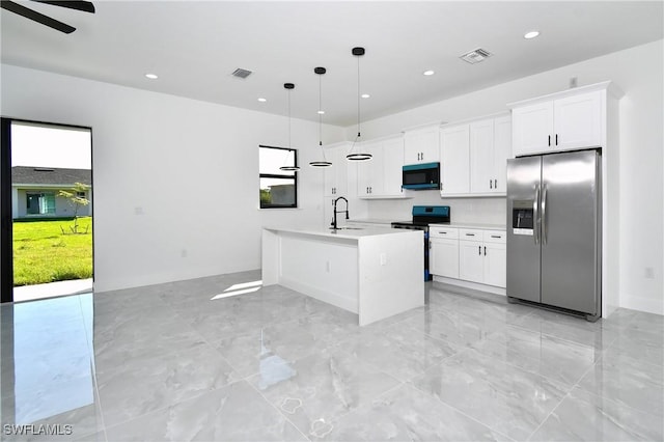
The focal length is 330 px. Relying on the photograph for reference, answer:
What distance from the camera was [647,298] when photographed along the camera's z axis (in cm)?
370

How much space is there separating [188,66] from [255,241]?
10.2 feet

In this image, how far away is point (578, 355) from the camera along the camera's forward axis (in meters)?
2.64

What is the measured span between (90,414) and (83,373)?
633 mm

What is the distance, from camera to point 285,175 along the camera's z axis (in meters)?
6.72

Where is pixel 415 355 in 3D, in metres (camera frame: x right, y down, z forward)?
(0.67, 1.08, 2.67)

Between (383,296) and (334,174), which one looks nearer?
(383,296)

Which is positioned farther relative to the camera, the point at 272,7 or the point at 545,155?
the point at 545,155

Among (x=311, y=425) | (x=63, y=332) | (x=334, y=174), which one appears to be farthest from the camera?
(x=334, y=174)

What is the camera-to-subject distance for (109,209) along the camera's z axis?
4.77m

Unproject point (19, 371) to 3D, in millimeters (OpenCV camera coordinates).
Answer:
(-2295, 1107, 2449)

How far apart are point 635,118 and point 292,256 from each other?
4.44 m

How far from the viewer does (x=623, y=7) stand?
9.62ft

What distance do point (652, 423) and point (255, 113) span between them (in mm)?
6247

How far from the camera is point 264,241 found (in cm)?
502

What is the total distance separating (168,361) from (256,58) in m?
3.31

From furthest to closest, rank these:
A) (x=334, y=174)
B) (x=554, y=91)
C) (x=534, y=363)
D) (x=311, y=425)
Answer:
(x=334, y=174)
(x=554, y=91)
(x=534, y=363)
(x=311, y=425)

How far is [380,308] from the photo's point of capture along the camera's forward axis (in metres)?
3.53

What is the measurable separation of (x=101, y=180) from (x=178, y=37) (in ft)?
8.17

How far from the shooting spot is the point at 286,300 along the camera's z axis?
4258 mm

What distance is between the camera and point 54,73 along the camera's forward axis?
4387mm

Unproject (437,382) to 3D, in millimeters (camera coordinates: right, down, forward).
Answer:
(713, 1093, 2262)
